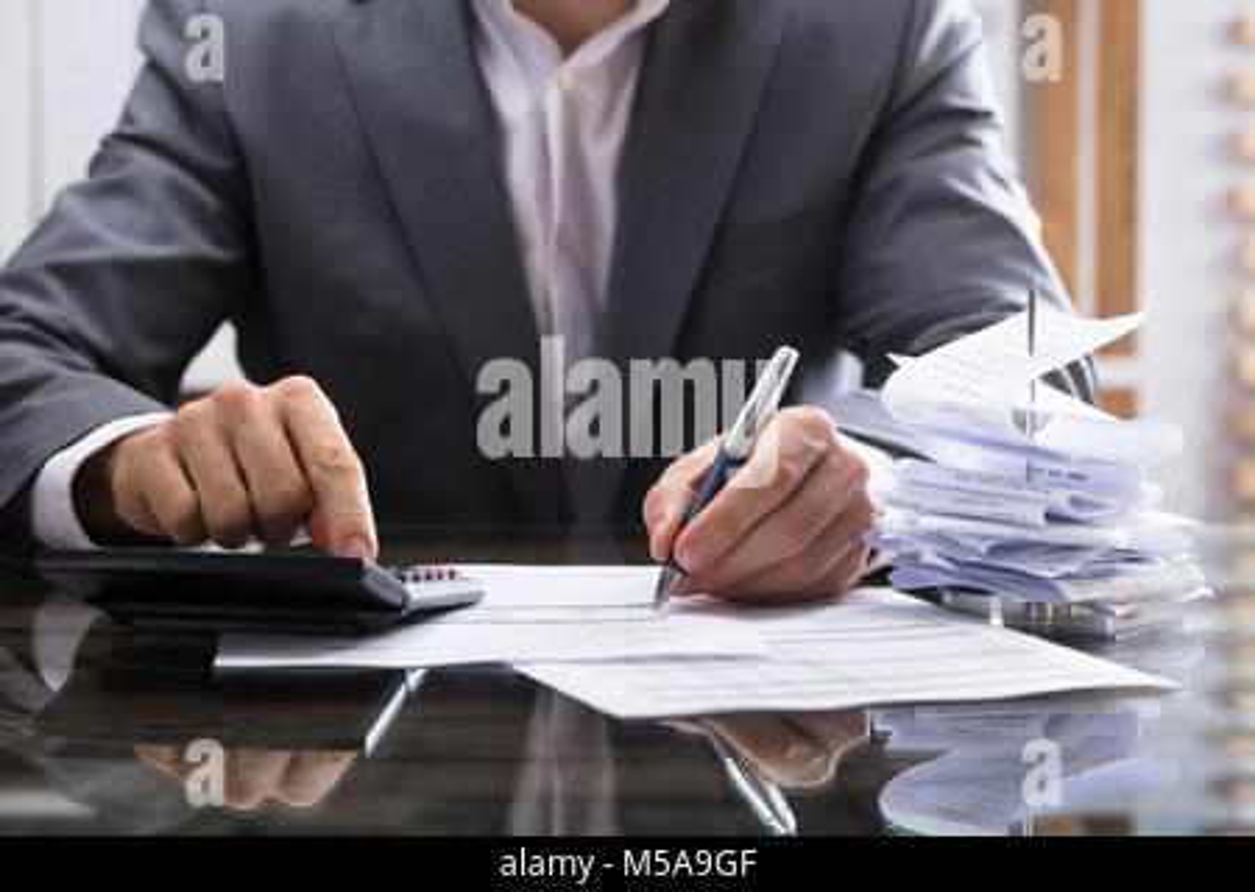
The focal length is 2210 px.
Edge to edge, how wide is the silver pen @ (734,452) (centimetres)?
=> Around 1.2 cm.
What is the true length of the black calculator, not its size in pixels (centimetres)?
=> Around 18.3 cm.
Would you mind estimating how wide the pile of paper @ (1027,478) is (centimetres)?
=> Around 15.6 cm.
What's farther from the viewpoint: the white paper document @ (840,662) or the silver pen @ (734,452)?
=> The silver pen.
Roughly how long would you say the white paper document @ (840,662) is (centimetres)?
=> Around 25.9 cm.
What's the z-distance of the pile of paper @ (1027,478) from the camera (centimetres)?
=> Around 101.6 cm.
